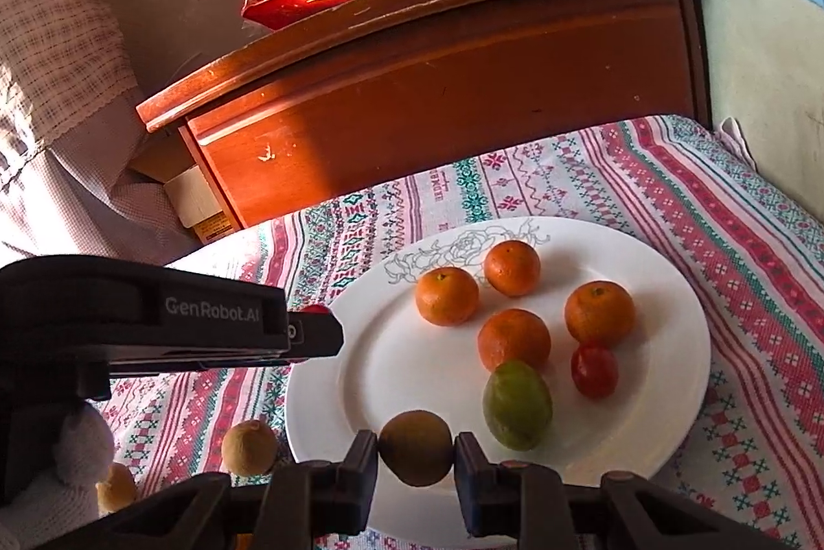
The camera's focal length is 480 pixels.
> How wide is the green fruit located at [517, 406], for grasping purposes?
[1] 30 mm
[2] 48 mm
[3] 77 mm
1
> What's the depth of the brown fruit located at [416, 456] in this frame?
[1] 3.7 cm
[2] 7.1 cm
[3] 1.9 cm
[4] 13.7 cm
4
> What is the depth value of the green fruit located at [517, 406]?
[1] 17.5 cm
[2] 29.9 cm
1
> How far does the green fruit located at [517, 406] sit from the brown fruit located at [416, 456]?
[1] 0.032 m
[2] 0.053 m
2
